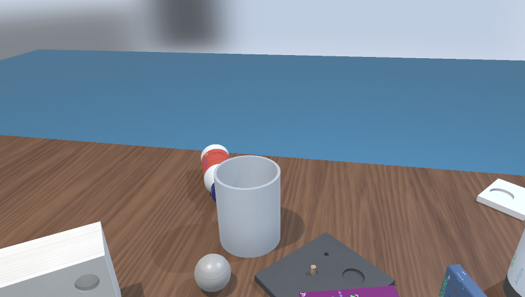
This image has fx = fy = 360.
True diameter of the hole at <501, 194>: 0.027 meters
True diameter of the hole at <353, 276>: 0.021 meters
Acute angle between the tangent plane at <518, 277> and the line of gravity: 0 degrees
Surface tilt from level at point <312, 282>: 0 degrees
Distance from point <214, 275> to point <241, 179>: 0.122 meters
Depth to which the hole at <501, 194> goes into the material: 0.003 meters
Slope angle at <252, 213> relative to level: 90 degrees
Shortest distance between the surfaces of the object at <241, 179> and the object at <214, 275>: 0.027 meters
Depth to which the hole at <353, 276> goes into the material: 0.003 meters
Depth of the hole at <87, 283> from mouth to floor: 0.005 meters
